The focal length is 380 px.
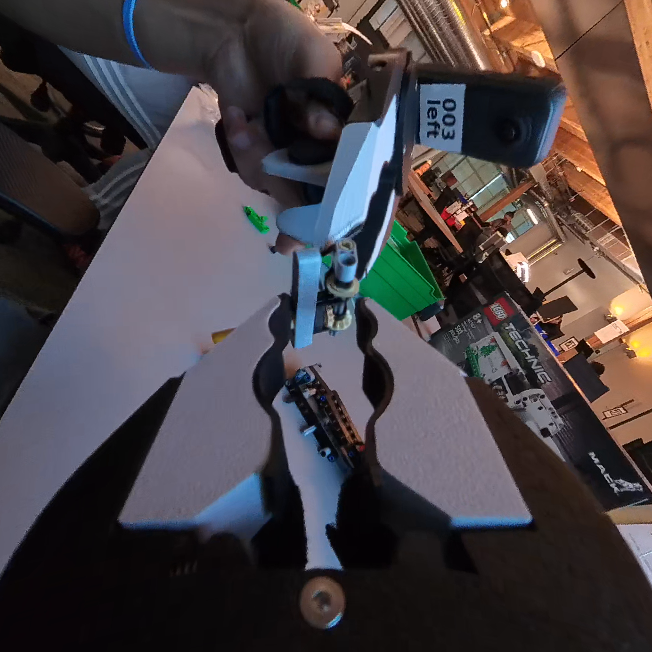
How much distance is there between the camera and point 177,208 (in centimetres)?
40.5

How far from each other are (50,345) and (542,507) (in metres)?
0.251

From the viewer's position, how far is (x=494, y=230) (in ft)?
15.919

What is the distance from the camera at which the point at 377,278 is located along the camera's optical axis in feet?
2.152

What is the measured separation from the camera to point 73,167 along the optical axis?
1.182 m

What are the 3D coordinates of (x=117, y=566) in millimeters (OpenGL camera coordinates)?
(-31, -36, -56)

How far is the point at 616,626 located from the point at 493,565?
0.016 metres

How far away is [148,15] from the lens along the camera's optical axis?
24.8 centimetres

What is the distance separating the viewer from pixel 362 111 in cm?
17.3

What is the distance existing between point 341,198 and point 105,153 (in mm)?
1350

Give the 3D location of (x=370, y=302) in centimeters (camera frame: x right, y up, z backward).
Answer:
(1.5, 0.7, -12.7)

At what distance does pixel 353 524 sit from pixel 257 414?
273mm

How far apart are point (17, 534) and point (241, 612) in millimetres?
174

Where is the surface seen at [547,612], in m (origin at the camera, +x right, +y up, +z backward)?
(0.030, -0.039, -0.050)

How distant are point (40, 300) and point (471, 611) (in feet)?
3.971

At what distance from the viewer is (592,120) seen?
4169 mm

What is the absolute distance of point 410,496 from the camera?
2.59 inches

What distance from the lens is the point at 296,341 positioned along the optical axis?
0.494 ft
